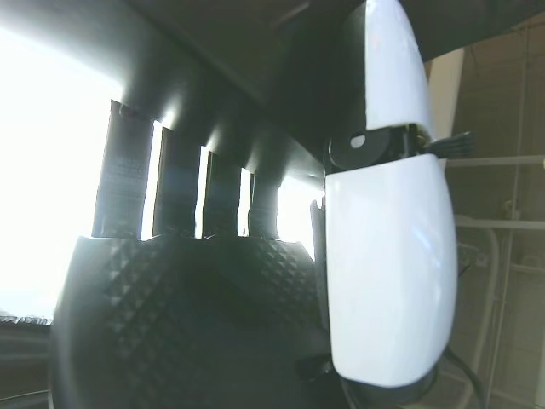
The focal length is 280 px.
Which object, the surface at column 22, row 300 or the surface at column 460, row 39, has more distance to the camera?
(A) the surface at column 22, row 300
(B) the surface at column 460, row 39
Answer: B
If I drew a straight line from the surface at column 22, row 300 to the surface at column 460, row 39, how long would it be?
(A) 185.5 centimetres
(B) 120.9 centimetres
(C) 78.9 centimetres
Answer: B
